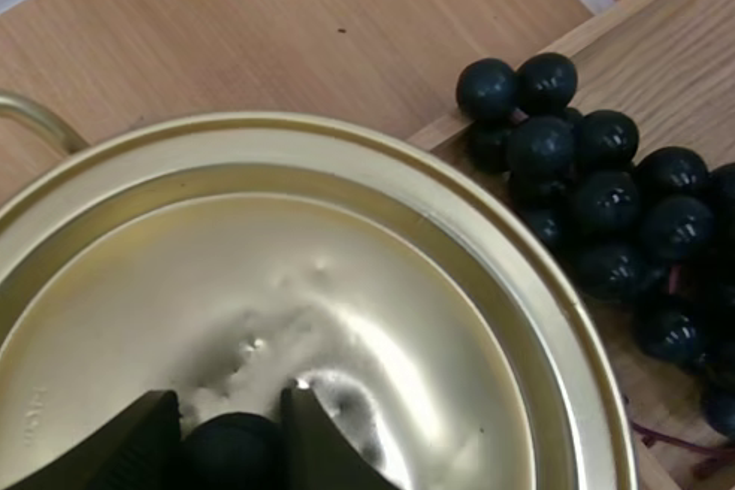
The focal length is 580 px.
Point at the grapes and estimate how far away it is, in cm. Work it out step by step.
Position in the image: (644, 242)
Edge pixels: (649, 255), (701, 204)
Span in pixels = sqrt((701 - 649)^2 + (255 - 204)^2) = 73 px
Actual span: about 2.1 cm
Depth = focal length * actual span / span in pixels = 580 * 2.1 / 73 = 16.7 cm
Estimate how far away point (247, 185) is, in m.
0.15
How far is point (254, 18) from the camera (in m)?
0.24
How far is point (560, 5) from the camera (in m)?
0.25
